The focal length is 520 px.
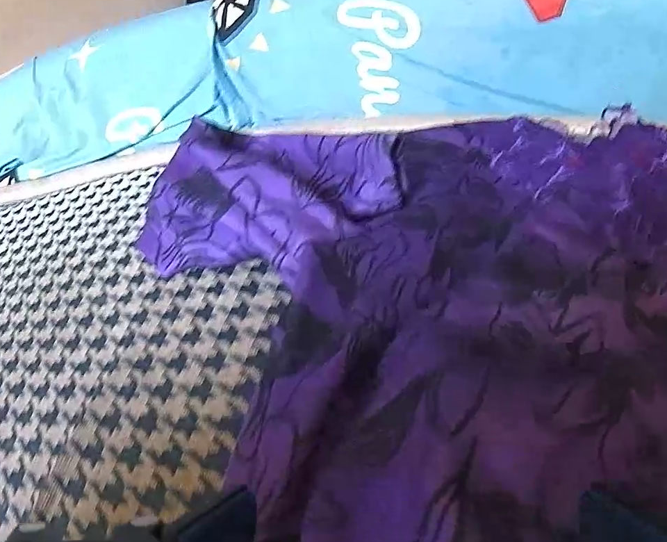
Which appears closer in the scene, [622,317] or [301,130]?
[622,317]

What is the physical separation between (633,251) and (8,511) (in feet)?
1.25

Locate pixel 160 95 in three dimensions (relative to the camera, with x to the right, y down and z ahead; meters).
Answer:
(-0.206, -0.209, 0.559)

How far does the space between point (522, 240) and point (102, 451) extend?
9.94 inches

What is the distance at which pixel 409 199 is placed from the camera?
34.5cm

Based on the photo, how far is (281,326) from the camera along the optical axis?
26.4 cm

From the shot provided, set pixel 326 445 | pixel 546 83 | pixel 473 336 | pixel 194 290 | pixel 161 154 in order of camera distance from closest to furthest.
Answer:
pixel 326 445, pixel 473 336, pixel 194 290, pixel 546 83, pixel 161 154

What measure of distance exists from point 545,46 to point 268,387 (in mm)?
453

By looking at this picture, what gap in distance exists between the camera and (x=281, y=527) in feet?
0.54

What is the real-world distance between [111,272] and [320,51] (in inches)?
12.14

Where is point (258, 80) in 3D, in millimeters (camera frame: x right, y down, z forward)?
(-87, -208, 537)

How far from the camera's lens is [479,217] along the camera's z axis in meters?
0.33

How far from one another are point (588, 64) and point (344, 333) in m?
0.43

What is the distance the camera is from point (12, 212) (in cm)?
55.6

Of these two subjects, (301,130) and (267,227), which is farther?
(301,130)

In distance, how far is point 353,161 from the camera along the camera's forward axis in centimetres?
32.9

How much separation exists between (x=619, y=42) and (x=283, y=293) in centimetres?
44.2

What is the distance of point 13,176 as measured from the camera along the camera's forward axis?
0.60 meters

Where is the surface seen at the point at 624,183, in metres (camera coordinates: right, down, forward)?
(0.201, -0.071, 0.324)

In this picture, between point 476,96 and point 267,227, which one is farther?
point 476,96

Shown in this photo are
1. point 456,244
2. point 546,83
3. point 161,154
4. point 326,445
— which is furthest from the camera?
point 161,154

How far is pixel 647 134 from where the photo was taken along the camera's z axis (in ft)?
1.24

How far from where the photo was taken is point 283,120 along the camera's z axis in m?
0.55
